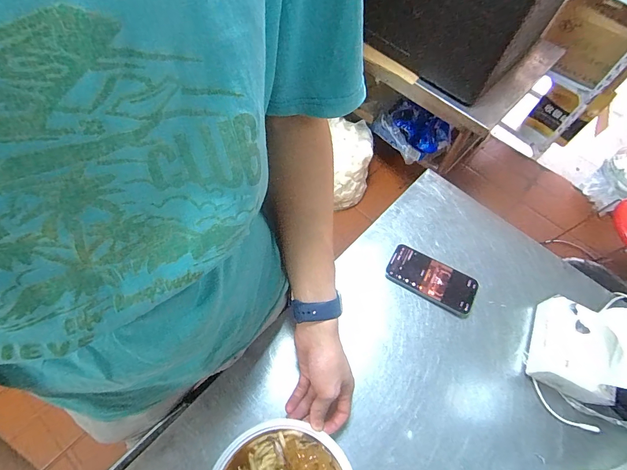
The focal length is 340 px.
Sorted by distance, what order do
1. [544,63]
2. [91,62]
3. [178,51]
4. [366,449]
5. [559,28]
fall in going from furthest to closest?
1. [559,28]
2. [544,63]
3. [366,449]
4. [178,51]
5. [91,62]

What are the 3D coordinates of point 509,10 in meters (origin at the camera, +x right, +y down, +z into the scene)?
(0.524, -0.599, 0.918)

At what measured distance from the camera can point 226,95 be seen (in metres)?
0.19

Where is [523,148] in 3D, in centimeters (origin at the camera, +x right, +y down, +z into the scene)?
(124.7, -51.7, 204.7)

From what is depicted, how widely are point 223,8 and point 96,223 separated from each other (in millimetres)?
129

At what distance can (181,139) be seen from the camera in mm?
189

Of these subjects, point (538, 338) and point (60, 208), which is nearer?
point (60, 208)

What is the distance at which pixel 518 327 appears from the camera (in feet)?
1.81

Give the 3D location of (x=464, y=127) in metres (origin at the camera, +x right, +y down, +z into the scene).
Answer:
(0.533, -0.379, 1.211)

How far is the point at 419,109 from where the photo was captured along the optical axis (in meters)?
1.46

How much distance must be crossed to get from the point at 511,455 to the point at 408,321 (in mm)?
213

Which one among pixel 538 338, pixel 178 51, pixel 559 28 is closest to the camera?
pixel 178 51

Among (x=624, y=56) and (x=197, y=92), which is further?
(x=624, y=56)

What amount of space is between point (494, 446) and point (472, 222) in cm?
35.6

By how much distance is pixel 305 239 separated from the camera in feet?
1.23

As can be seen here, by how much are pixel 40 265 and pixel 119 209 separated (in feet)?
0.17

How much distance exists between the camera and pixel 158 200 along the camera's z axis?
0.672 feet

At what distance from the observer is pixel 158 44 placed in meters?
0.15

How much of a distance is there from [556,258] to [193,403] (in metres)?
0.64

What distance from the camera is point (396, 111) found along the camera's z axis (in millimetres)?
1492

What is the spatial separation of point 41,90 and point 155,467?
471 mm

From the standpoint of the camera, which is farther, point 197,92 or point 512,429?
point 512,429

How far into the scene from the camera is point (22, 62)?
0.13 metres
